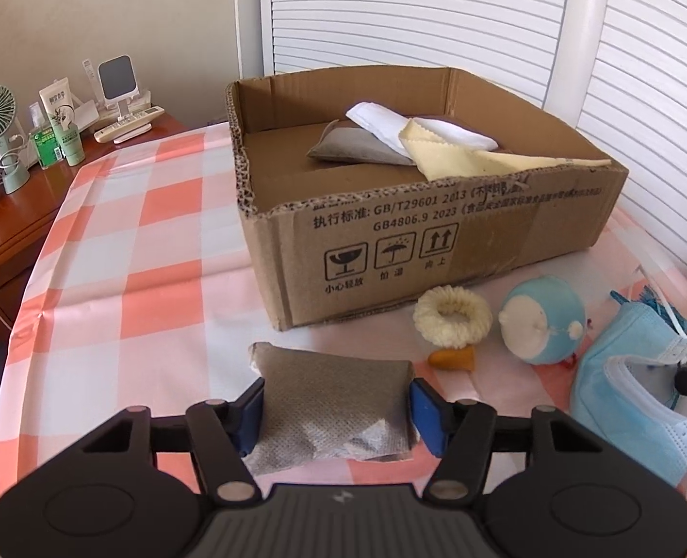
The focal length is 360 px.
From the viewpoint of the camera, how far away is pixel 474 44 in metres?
0.431

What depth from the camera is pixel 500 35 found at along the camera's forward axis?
0.391 meters

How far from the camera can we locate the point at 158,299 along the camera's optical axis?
200 millimetres

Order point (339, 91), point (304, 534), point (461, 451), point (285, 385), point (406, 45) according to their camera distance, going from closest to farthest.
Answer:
point (304, 534) < point (461, 451) < point (285, 385) < point (339, 91) < point (406, 45)

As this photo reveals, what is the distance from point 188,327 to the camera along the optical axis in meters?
0.187

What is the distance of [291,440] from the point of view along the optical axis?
12.1cm

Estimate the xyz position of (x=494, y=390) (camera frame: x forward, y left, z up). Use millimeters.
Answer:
(162, -75, -54)

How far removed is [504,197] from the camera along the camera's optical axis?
16.4cm

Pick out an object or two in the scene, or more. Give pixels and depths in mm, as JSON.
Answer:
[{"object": "brown cardboard box", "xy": [443, 226], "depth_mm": 164}, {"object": "grey pouch", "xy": [331, 396], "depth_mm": 129}]

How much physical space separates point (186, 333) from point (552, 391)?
200 millimetres

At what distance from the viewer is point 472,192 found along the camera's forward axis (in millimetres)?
156

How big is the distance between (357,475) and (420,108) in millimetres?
372

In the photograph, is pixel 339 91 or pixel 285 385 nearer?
pixel 285 385

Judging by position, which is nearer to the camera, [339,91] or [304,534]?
[304,534]

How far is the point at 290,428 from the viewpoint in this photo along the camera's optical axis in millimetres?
122

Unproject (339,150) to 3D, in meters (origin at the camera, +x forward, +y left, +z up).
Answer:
(0.270, 0.003, 0.100)

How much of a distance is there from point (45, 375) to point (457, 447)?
0.220 metres

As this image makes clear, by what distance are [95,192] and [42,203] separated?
8.99 inches
